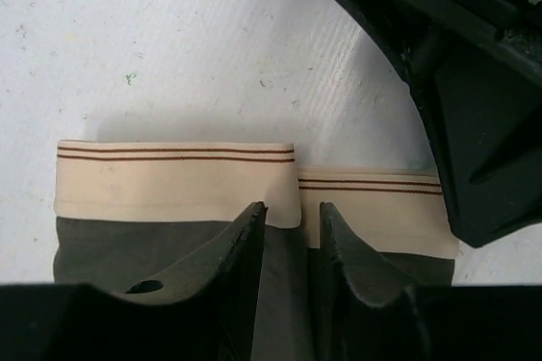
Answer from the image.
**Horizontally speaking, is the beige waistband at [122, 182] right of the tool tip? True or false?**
false

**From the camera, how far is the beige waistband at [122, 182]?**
about 6.3 inches

